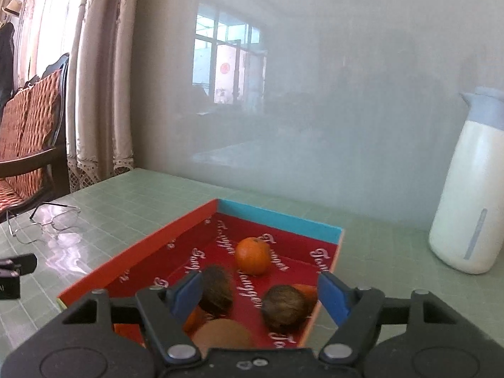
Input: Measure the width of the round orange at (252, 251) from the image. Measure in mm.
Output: 38
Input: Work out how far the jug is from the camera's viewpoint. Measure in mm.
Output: 266
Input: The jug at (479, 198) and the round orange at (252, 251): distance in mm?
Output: 305
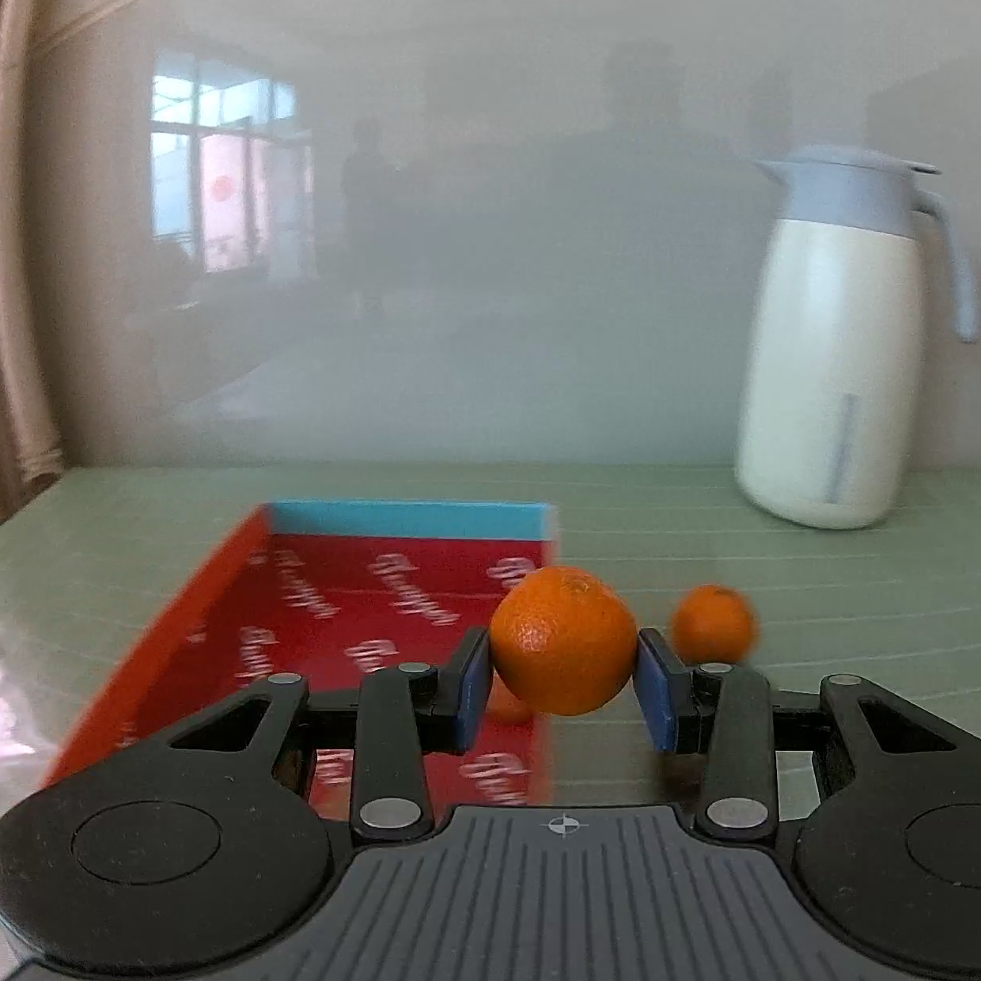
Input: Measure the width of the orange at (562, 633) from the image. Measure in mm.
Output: 34
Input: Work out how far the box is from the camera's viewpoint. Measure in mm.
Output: 322
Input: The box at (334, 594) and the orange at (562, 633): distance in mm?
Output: 238
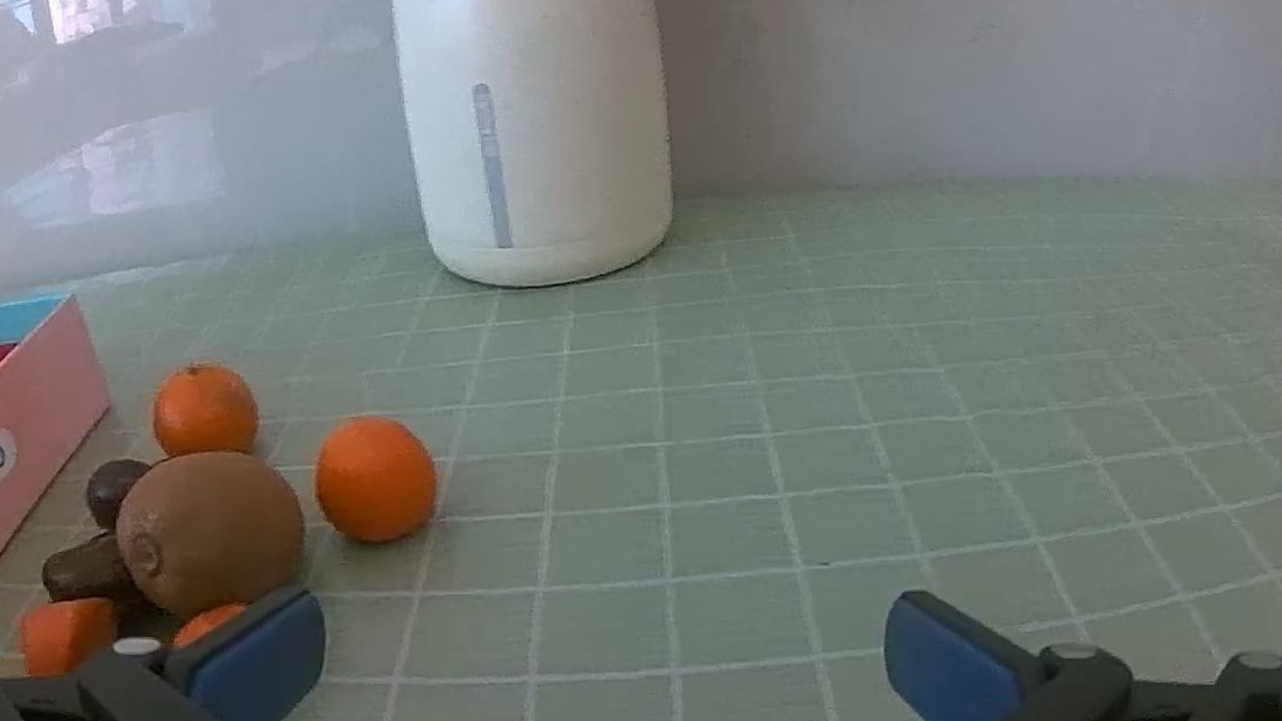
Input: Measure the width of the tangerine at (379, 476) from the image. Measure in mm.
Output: 38
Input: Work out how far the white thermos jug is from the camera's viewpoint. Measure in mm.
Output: 356
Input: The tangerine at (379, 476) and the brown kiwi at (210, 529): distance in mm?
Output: 56
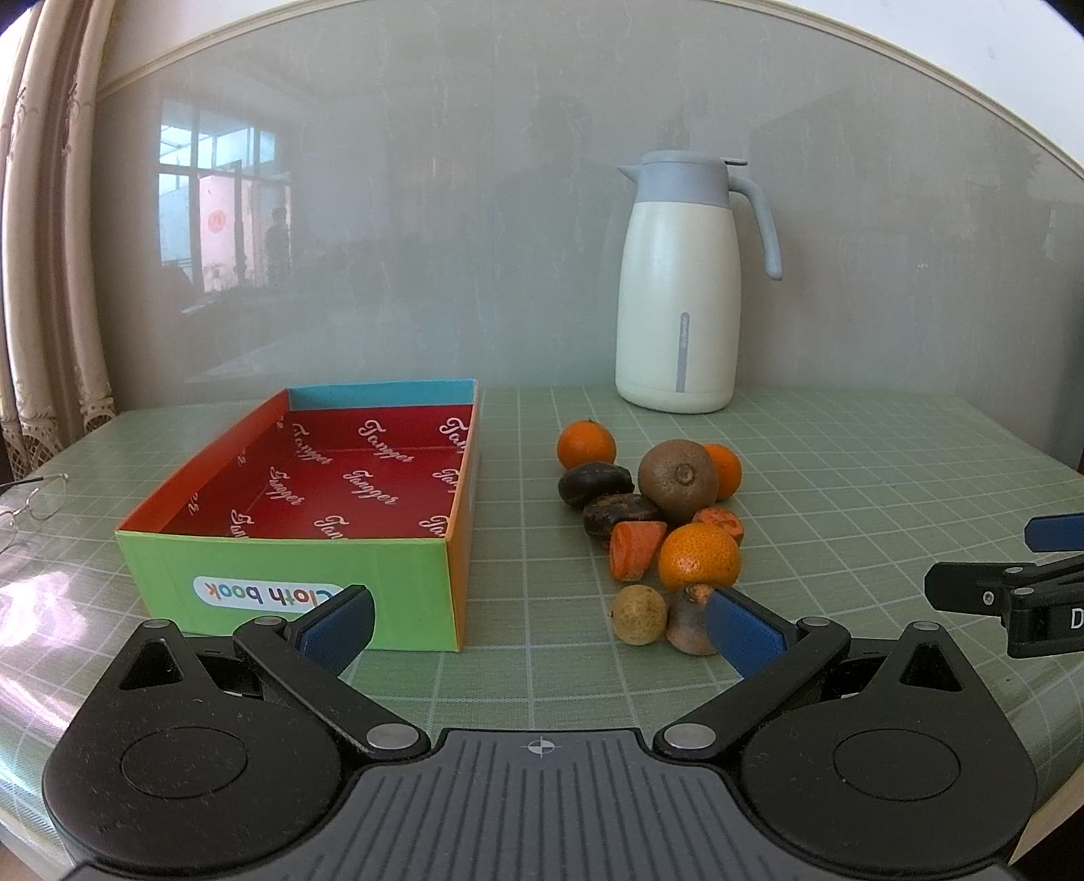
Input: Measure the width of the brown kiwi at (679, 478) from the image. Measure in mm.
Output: 45
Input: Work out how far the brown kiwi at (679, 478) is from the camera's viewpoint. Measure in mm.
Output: 269
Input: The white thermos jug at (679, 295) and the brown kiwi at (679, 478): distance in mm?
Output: 251
